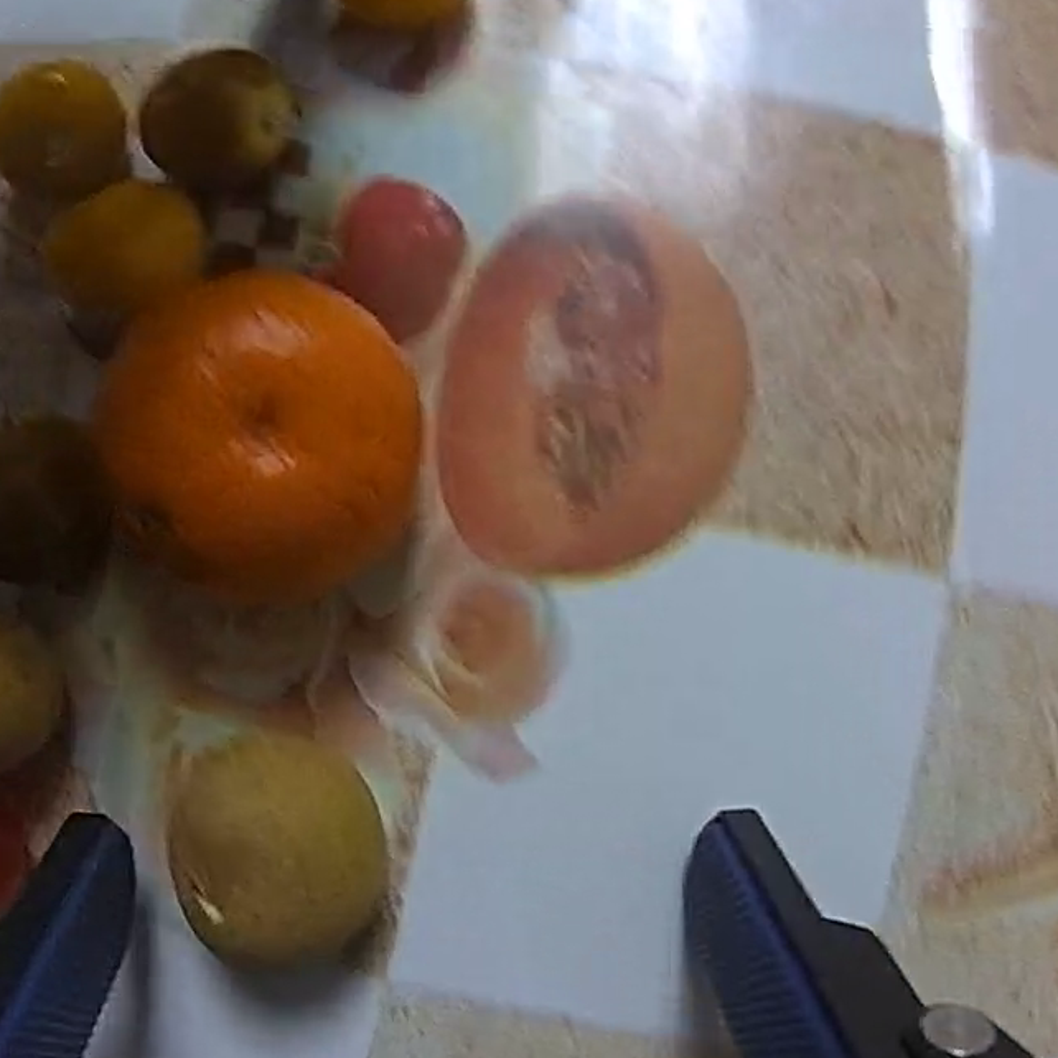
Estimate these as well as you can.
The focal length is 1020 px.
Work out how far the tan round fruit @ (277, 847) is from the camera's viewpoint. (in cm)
11.3
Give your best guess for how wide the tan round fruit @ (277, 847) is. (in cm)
2.7
